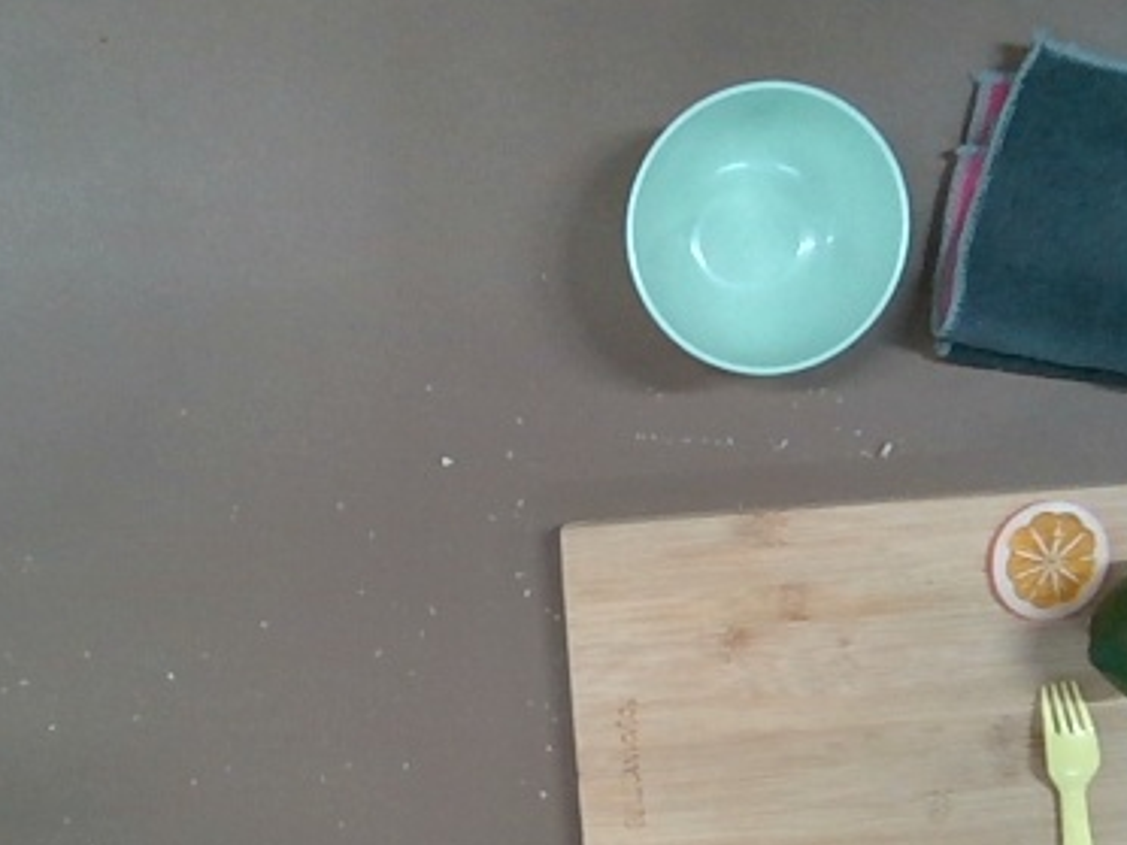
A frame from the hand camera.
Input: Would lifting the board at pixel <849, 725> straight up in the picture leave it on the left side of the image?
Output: No
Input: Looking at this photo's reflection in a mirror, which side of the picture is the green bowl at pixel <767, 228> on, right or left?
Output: Left
